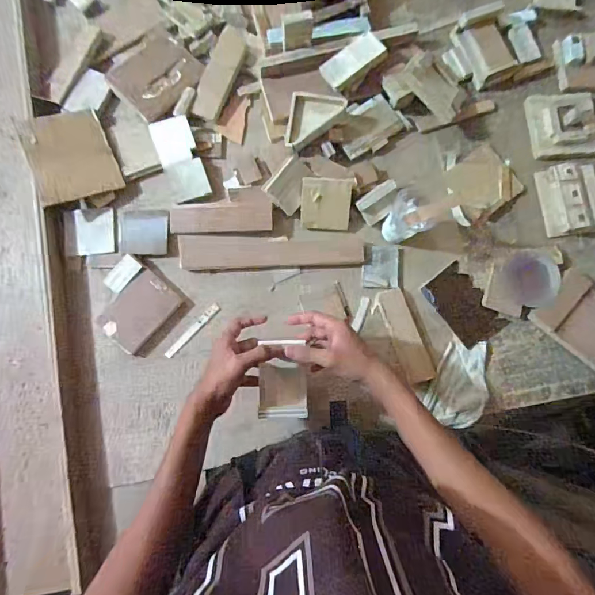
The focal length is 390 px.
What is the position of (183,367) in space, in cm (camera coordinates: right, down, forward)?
(-19.2, 11.8, 66.3)

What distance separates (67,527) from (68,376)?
226mm

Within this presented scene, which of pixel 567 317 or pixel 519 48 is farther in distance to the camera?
pixel 519 48

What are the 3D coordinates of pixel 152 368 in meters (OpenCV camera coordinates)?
(-0.241, 0.118, 0.652)

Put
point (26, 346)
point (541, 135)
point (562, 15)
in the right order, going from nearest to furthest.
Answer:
point (26, 346)
point (541, 135)
point (562, 15)

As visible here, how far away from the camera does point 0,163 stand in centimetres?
68.2

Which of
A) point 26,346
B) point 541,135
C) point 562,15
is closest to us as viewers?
point 26,346

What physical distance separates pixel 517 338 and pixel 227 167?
0.590m

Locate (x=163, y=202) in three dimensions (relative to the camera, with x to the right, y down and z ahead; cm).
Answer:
(-23.5, -16.6, 68.3)

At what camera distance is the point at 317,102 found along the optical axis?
0.668 metres

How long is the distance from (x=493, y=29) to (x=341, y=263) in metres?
0.533

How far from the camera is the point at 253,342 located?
0.561 metres

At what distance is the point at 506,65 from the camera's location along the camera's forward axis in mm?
728

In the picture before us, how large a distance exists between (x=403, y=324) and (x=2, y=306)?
2.195 feet

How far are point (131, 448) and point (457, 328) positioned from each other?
1.905ft

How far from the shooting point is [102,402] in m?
0.642

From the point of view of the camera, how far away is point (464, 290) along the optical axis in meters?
0.684

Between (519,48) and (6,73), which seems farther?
(519,48)

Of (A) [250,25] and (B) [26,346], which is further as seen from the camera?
(A) [250,25]

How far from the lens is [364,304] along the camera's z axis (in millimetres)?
671

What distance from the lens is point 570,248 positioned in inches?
27.41

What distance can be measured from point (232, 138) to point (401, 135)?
30.9cm

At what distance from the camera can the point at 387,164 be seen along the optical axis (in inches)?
28.31
